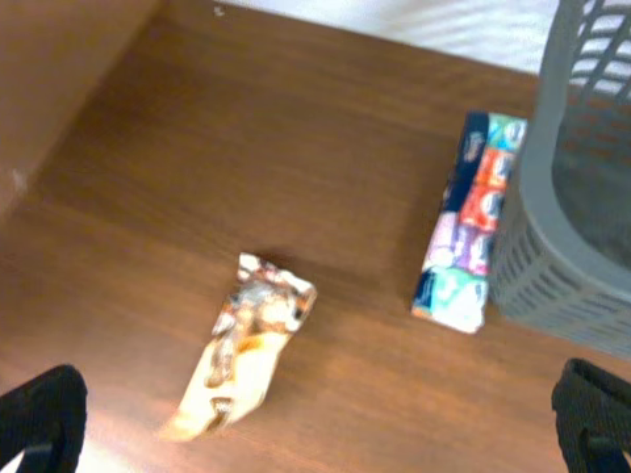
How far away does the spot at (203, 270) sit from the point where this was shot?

54.3cm.

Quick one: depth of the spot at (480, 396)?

45.3cm.

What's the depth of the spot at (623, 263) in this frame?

46.3cm.

